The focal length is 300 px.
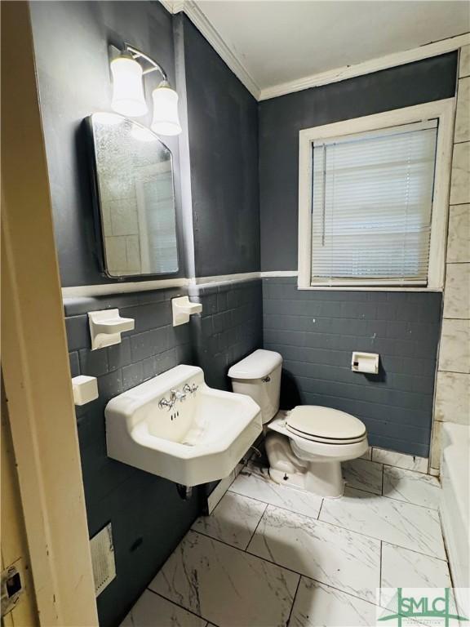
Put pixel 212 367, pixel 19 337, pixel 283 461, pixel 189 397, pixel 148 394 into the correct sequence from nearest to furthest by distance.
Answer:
pixel 19 337, pixel 148 394, pixel 189 397, pixel 212 367, pixel 283 461

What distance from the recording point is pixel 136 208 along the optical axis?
1.14m

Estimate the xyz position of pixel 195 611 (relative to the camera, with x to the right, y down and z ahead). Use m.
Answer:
(-0.16, 1.19, 1.20)

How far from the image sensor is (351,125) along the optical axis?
1.86 meters

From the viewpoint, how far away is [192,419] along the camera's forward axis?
135 centimetres

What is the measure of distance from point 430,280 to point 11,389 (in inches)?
80.7

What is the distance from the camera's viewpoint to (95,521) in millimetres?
1020

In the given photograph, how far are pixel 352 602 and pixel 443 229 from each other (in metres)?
1.88

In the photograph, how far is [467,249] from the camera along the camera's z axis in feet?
5.48

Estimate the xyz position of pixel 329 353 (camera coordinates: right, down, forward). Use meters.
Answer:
(0.66, 0.28, 2.11)

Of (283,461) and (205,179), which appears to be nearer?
(205,179)

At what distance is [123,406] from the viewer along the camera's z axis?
1027 mm

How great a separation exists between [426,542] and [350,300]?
1333 mm

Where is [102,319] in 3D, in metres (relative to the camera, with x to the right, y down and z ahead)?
(-0.44, 0.02, 1.00)

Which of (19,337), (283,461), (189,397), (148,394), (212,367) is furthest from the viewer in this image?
(283,461)

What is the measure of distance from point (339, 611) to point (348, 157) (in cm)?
232

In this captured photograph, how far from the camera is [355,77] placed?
5.94 ft

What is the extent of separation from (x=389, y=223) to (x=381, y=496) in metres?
1.64

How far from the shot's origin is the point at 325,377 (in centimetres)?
214

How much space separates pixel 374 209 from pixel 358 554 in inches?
74.1

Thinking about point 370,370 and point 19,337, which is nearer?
point 19,337

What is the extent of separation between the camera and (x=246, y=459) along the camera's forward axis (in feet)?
6.88

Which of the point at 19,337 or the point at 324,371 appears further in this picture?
the point at 324,371
